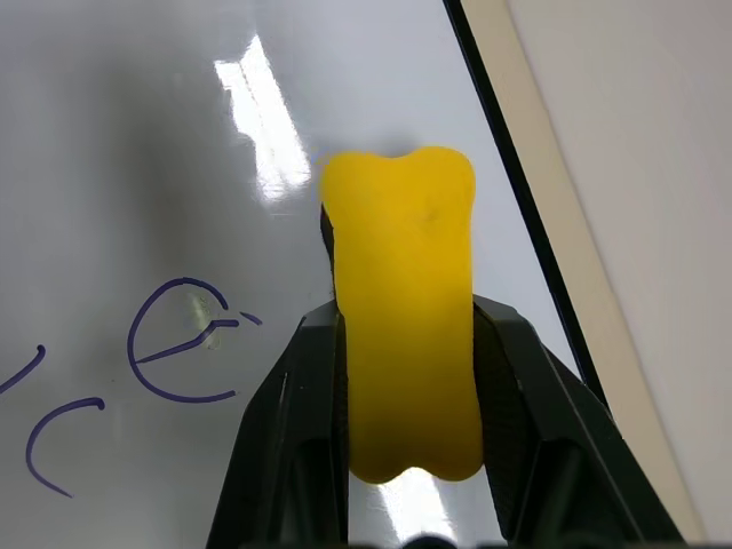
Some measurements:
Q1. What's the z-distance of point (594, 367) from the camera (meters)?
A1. 0.127 meters, roughly.

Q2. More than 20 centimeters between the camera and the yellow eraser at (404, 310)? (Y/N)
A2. N

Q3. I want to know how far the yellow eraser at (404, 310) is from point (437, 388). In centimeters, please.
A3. approx 1.6 centimeters

